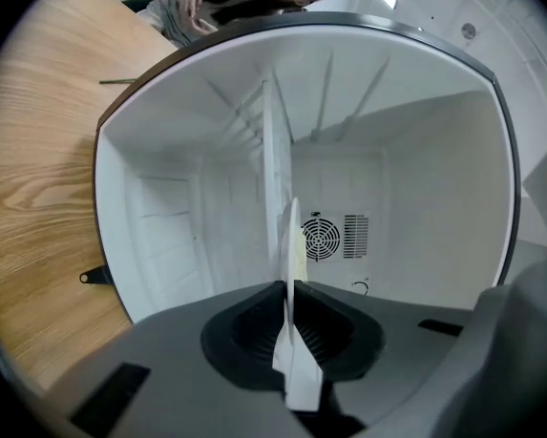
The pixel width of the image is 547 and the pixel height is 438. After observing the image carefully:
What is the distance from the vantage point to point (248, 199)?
0.275 m

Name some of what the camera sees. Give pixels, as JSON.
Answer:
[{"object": "plate", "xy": [291, 243]}]

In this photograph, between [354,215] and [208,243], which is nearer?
[354,215]

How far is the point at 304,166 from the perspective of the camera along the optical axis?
0.816ft

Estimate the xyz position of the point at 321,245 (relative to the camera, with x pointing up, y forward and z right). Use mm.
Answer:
(-51, 260, 89)

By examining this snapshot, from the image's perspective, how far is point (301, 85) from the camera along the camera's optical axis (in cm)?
9.0

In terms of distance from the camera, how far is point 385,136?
0.518ft

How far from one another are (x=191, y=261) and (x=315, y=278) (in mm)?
260

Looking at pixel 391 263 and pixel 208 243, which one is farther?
pixel 208 243

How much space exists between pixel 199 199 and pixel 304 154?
23.3cm

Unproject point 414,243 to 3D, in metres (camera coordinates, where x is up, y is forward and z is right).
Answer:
(-0.038, 0.153, 0.202)

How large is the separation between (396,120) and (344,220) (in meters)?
0.180

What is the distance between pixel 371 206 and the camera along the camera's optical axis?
23.2 cm

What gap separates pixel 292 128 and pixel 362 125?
0.091m

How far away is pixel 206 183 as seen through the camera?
0.290 meters

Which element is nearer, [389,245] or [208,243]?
[389,245]

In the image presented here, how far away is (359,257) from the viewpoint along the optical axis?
0.824ft

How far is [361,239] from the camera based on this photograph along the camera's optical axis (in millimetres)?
246
